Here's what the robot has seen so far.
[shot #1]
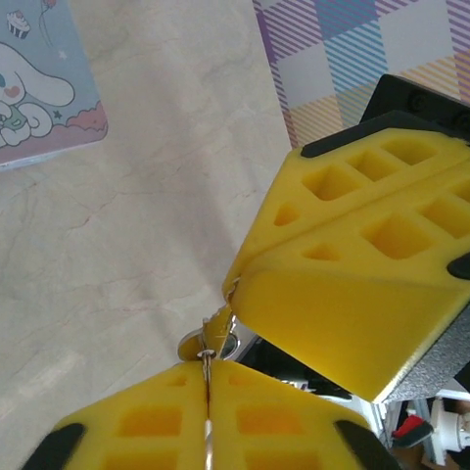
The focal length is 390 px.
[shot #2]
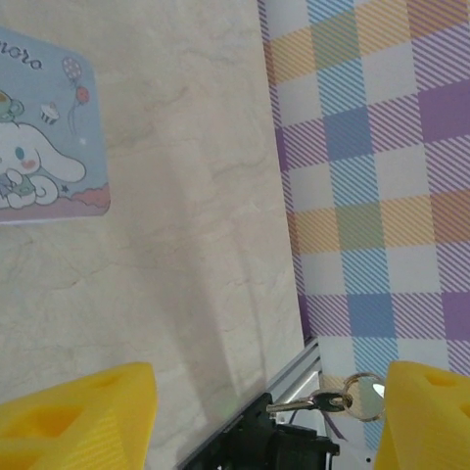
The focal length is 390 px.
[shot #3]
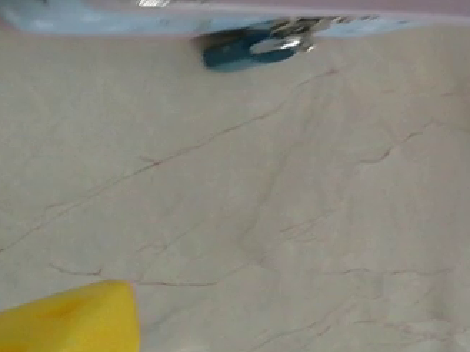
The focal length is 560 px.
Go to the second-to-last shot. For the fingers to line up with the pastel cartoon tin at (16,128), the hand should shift 0.167 m to the left.
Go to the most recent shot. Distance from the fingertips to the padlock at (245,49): 0.118 m.
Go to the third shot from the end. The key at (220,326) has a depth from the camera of 0.087 m.
